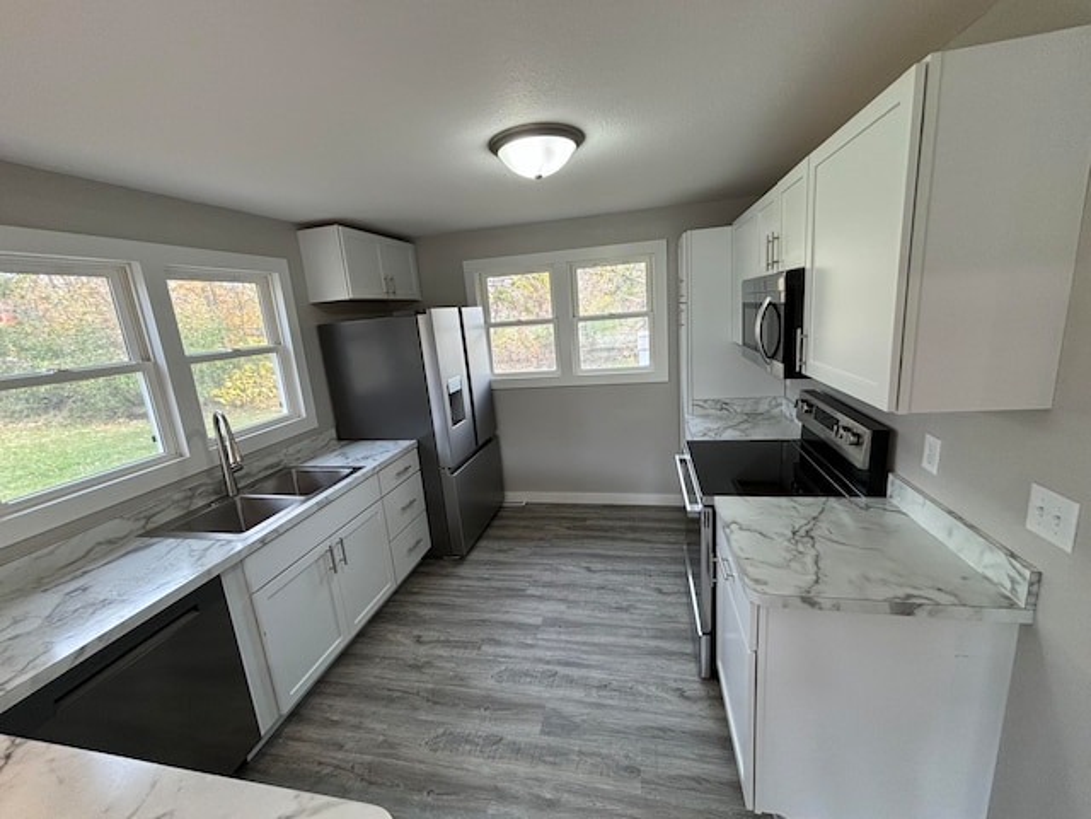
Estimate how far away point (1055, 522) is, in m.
1.009
